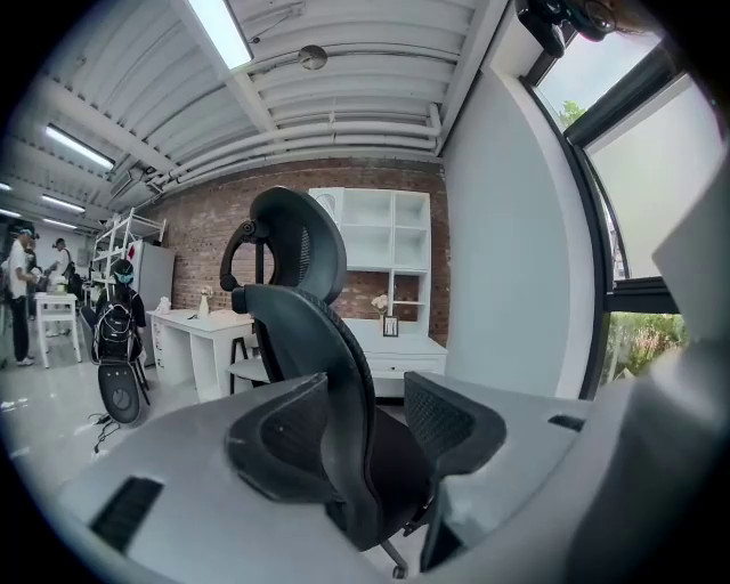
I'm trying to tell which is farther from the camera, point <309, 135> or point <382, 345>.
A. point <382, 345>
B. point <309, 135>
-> B.
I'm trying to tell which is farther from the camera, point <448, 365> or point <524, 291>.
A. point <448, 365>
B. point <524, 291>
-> A.
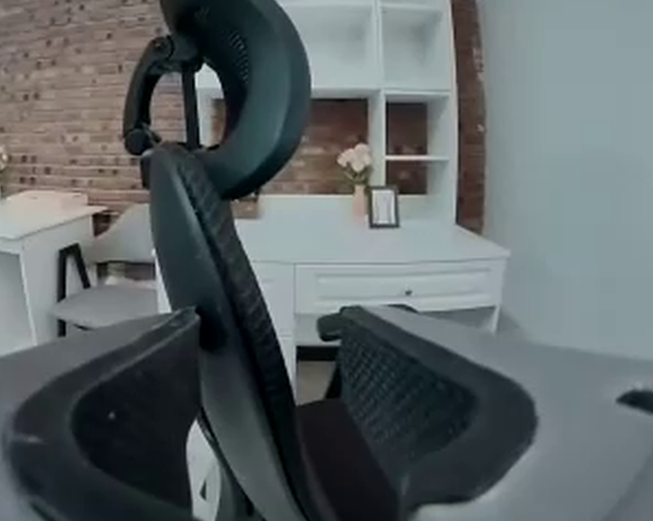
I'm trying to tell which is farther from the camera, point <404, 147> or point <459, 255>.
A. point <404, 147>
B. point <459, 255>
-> A.
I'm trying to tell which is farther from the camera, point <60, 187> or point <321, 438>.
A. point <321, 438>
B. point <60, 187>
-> B.
